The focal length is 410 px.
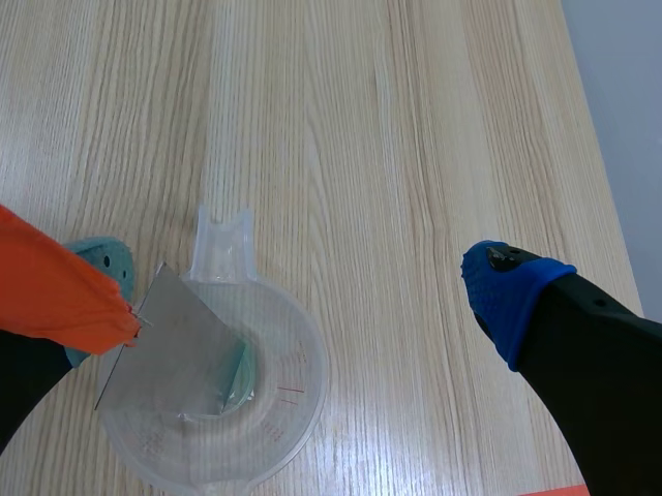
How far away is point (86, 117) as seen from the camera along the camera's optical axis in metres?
0.283

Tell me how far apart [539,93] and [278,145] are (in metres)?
0.302

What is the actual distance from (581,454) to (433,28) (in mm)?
434

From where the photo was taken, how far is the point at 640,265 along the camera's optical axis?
0.553m

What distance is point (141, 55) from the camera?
309mm

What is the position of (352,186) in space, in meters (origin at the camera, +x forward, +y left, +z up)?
(0.331, -0.012, 0.048)

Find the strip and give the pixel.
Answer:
(181,352)

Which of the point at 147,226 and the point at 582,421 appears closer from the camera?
the point at 582,421

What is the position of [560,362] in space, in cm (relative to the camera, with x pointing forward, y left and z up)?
(8.1, -4.5, -2.3)

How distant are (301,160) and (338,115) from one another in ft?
0.193

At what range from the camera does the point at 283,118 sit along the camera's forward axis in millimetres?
331

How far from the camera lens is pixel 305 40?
36.1 cm

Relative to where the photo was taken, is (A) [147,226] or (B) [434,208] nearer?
(A) [147,226]

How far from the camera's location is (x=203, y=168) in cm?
29.7

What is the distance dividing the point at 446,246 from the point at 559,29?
346 mm

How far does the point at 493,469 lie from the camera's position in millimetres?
296

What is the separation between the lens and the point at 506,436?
12.09 inches

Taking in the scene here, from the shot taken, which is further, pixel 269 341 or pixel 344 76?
pixel 344 76
